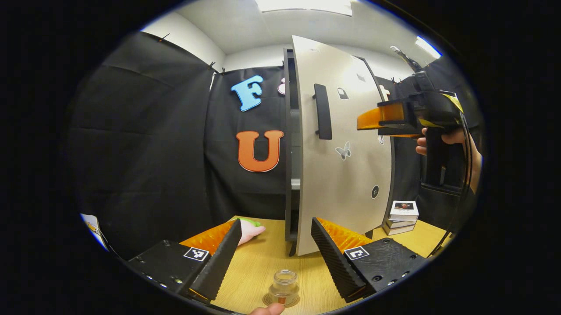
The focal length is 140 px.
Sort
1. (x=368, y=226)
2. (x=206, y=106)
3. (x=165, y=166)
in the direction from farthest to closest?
(x=206, y=106)
(x=165, y=166)
(x=368, y=226)

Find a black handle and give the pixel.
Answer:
(323, 111)

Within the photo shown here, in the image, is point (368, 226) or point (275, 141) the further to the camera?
point (275, 141)

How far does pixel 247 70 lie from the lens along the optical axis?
909 mm

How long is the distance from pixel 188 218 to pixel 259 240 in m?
0.499

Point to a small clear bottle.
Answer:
(285, 283)

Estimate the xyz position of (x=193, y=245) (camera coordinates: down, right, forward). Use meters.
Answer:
(0.076, -0.066, 0.072)

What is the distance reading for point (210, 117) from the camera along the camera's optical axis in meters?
0.860

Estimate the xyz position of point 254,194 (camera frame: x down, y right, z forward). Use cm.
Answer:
(25.4, -15.1, 83.5)

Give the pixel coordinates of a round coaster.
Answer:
(268,301)

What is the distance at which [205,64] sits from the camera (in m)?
0.726

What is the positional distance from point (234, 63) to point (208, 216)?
1.812 meters

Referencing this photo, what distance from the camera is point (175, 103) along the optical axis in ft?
1.978

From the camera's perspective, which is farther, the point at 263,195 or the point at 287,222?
the point at 263,195

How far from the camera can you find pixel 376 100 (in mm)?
338

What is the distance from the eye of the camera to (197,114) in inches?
29.91

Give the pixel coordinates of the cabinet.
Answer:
(288, 144)

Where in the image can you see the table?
(258,267)

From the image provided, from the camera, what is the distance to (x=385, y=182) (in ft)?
1.083

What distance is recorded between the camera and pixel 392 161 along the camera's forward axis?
341 millimetres

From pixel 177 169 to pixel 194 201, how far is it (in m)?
0.259

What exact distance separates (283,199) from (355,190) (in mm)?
574
